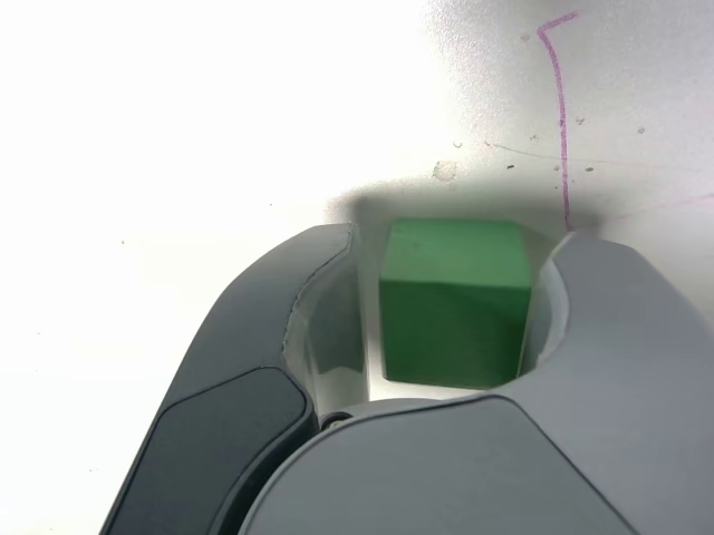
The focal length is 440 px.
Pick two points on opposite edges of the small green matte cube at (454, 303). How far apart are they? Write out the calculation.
Actual size: about 5.4 cm
Edge pixels: (452, 387), (457, 219)
Apparent size = sqrt((457 - 452)^2 + (387 - 219)^2) = 168 px
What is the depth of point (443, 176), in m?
0.142
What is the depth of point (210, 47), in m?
0.135
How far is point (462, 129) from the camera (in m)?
0.133
